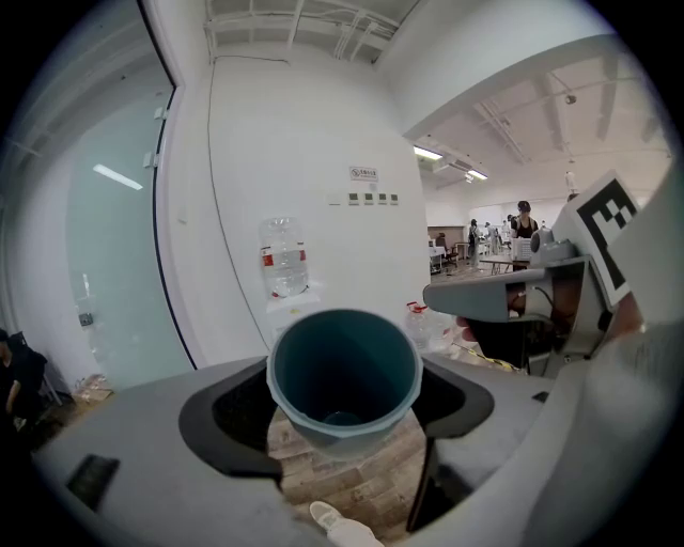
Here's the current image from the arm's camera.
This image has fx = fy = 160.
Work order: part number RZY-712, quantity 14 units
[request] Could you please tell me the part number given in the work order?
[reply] RZY-712
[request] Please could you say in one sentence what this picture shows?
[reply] The picture shows a gripper holding a round container in an indoor workspace, with a water dispenser by the wall and people in the room beyond.
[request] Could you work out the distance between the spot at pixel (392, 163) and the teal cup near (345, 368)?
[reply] 172.4 cm
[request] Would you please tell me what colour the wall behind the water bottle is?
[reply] The wall is white.
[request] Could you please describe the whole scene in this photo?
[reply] A fisheye view shows a gripper holding an open, round container above a wood-look floor. Behind it is a white wall with a row of switches, a large clear water bottle and a frosted glass panel to the left. On the right, an opening leads to a bright room where several people can be seen.
